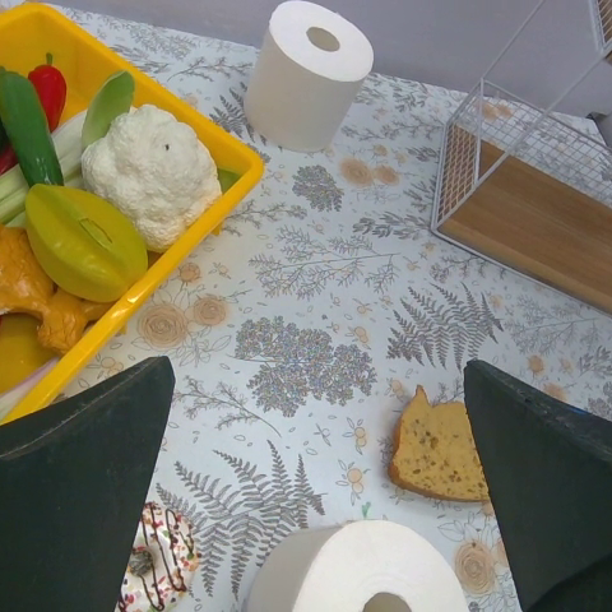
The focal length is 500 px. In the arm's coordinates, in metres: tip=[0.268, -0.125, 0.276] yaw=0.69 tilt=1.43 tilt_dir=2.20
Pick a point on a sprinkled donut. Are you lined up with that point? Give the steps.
Sprinkled donut: at (162, 564)
Spot straight below the gripper: (178, 505)
Gap right in the picture ≈ -0.009 m
Gap up in the picture ≈ -0.039 m
Picture right, in the arm's axes = (cos(yaw), sin(yaw)) = (cos(0.69), sin(0.69)) = (0.771, 0.637)
Picture up, in the arm's axes = (-sin(yaw), cos(yaw)) = (-0.637, 0.771)
Move = gap right × picture right + gap up × picture up = -0.009 × (0.771, 0.637) + (-0.039) × (-0.637, 0.771) = (0.018, -0.036) m
Goal = tip + move = (0.268, -0.125) + (0.018, -0.036) = (0.286, -0.161) m
Length of the move = √(0.018² + (-0.036)²) = 0.040 m
Lined up (within 0.02 m)? 0.040 ≥ 0.02, so no
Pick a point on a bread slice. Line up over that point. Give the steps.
Bread slice: at (435, 464)
Spot straight below the gripper: (178, 505)
Gap right in the picture ≈ 0.198 m
Gap up in the picture ≈ 0.042 m
Picture right, in the arm's axes = (cos(yaw), sin(yaw)) = (cos(0.69), sin(0.69)) = (0.771, 0.637)
Picture up, in the arm's axes = (-sin(yaw), cos(yaw)) = (-0.637, 0.771)
Move = gap right × picture right + gap up × picture up = 0.198 × (0.771, 0.637) + 0.042 × (-0.637, 0.771) = (0.126, 0.159) m
Goal = tip + move = (0.268, -0.125) + (0.126, 0.159) = (0.394, 0.034) m
Length of the move = √(0.126² + 0.159²) = 0.203 m
Lined up to begin with (within 0.02 m)? 0.203 ≥ 0.02, so no
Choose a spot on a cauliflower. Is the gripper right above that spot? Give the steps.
Cauliflower: at (151, 166)
Spot straight below the gripper: (178, 505)
Gap right in the picture ≈ -0.068 m
Gap up in the picture ≈ 0.216 m
Picture right, in the arm's axes = (cos(yaw), sin(yaw)) = (cos(0.69), sin(0.69)) = (0.771, 0.637)
Picture up, in the arm's axes = (-sin(yaw), cos(yaw)) = (-0.637, 0.771)
Move = gap right × picture right + gap up × picture up = -0.068 × (0.771, 0.637) + 0.216 × (-0.637, 0.771) = (-0.190, 0.123) m
Goal = tip + move = (0.268, -0.125) + (-0.190, 0.123) = (0.078, -0.002) m
Length of the move = √((-0.190)² + 0.123²) = 0.226 m
Lined up (within 0.02 m)? 0.226 ≥ 0.02, so no
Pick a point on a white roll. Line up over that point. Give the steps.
White roll: at (315, 60)
Spot straight below the gripper: (178, 505)
Gap right in the picture ≈ 0.049 m
Gap up in the picture ≈ 0.380 m
Picture right, in the arm's axes = (cos(yaw), sin(yaw)) = (cos(0.69), sin(0.69)) = (0.771, 0.637)
Picture up, in the arm's axes = (-sin(yaw), cos(yaw)) = (-0.637, 0.771)
Move = gap right × picture right + gap up × picture up = 0.049 × (0.771, 0.637) + 0.380 × (-0.637, 0.771) = (-0.204, 0.324) m
Goal = tip + move = (0.268, -0.125) + (-0.204, 0.324) = (0.064, 0.199) m
Length of the move = √((-0.204)² + 0.324²) = 0.383 m
Lined up to begin with (within 0.02 m)? 0.383 ≥ 0.02, so no
